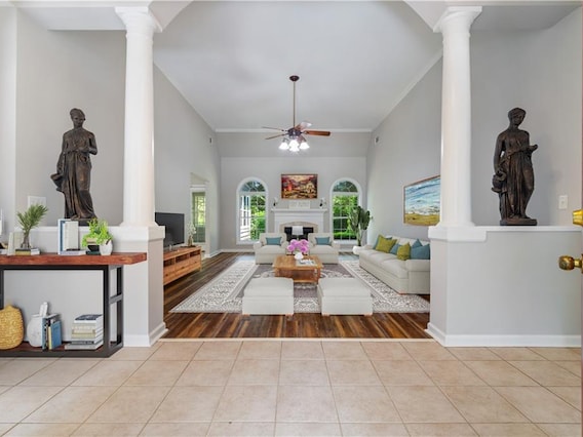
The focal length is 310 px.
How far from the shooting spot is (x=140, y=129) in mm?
2875

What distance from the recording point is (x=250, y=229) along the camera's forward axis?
10.4 m

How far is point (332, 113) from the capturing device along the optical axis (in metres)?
7.62

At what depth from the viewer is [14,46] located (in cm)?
281

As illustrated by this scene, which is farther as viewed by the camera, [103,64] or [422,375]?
[103,64]

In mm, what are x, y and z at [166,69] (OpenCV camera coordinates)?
(-2156, -2585, 5339)

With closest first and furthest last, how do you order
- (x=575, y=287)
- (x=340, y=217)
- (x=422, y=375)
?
1. (x=422, y=375)
2. (x=575, y=287)
3. (x=340, y=217)

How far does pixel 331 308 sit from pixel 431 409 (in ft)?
5.74

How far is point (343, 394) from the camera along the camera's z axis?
2.00 meters

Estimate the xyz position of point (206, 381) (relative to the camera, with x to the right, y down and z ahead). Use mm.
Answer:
(-594, 1141, 2165)

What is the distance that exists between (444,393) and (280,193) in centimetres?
845

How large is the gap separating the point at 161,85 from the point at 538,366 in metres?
6.25

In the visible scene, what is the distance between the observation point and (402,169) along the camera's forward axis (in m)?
6.65

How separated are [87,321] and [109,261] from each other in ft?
1.97

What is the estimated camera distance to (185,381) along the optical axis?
2172mm

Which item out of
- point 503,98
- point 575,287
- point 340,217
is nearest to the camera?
point 575,287

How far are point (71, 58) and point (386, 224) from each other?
22.5 feet

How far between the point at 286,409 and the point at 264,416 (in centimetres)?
14

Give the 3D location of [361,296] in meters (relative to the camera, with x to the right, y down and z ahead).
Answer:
(0.82, 0.91, 3.56)

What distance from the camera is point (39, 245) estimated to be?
2.77 m

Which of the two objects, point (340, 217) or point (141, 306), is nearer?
point (141, 306)

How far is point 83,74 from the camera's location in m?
3.65

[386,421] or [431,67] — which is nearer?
[386,421]
